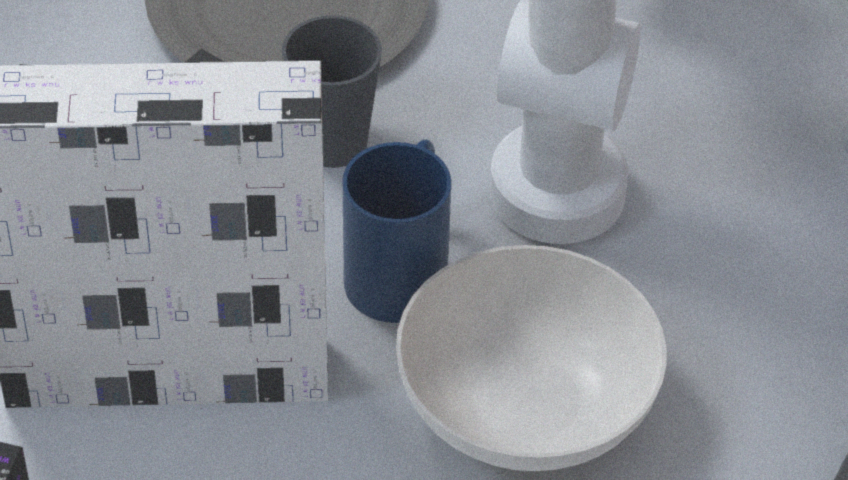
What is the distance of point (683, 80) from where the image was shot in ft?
5.97

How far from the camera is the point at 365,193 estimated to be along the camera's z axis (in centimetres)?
164.3

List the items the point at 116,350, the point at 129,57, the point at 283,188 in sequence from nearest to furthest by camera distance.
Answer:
the point at 283,188
the point at 116,350
the point at 129,57

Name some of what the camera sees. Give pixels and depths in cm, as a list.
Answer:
- box [162, 234]: 146.3 cm
- cup [340, 63]: 174.3 cm

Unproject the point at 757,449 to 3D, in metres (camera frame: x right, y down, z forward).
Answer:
(0.231, 0.145, 1.582)

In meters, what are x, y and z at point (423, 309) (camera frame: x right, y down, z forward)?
(0.000, 0.049, 1.600)

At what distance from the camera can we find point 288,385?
1587 mm

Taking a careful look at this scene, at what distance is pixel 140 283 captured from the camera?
1.50 m

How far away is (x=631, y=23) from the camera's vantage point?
63.40 inches

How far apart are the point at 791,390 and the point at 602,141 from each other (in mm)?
230

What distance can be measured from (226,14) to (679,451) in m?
0.55

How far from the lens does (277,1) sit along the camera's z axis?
1867mm

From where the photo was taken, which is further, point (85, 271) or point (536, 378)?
point (536, 378)

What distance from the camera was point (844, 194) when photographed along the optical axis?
5.715ft

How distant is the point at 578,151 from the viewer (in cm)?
165.8

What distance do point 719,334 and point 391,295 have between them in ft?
0.79

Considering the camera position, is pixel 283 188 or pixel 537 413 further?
pixel 537 413

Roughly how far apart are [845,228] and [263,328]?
46.8 cm
